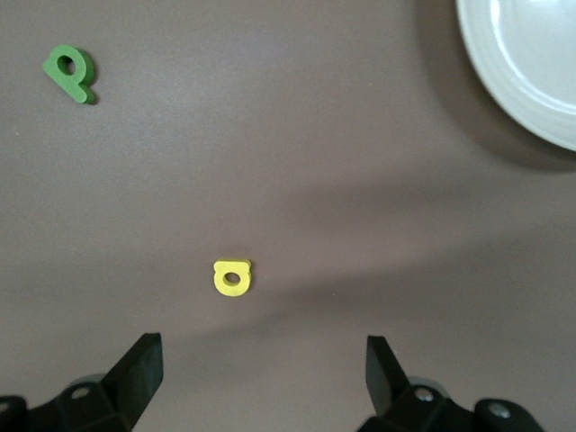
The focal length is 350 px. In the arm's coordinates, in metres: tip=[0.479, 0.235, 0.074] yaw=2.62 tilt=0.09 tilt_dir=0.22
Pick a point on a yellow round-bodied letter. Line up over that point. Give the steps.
Yellow round-bodied letter: at (231, 276)
Spot straight below the gripper: (281, 283)
Offset right in the image: about -0.034 m
Offset up in the image: about 0.006 m
Image right, in the arm's axes = (cos(yaw), sin(yaw)) = (cos(2.62), sin(2.62)) = (-0.867, 0.498)
Image up, in the arm's axes = (-sin(yaw), cos(yaw)) = (-0.498, -0.867)
Move = offset right * image right + offset up * image up = -0.034 * (-0.867, 0.498) + 0.006 * (-0.498, -0.867) = (0.026, -0.022) m
New position = tip + move = (0.479, 0.235) + (0.026, -0.022) = (0.505, 0.213) m
Distance to move = sqrt(0.026^2 + (-0.022)^2) = 0.034 m
Lined up already (within 0.02 m)? 0.034 >= 0.02, so no
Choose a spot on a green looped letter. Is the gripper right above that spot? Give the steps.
Green looped letter: at (70, 72)
Spot straight below the gripper: (281, 283)
Offset right in the image: about -0.132 m
Offset up in the image: about 0.141 m
Image right, in the arm's axes = (cos(yaw), sin(yaw)) = (cos(2.62), sin(2.62)) = (-0.867, 0.498)
Image up, in the arm's axes = (-sin(yaw), cos(yaw)) = (-0.498, -0.867)
Move = offset right * image right + offset up * image up = -0.132 * (-0.867, 0.498) + 0.141 * (-0.498, -0.867) = (0.044, -0.188) m
New position = tip + move = (0.479, 0.235) + (0.044, -0.188) = (0.523, 0.047) m
Distance to move = sqrt(0.044^2 + (-0.188)^2) = 0.193 m
Lined up (within 0.02 m)? 0.193 >= 0.02, so no
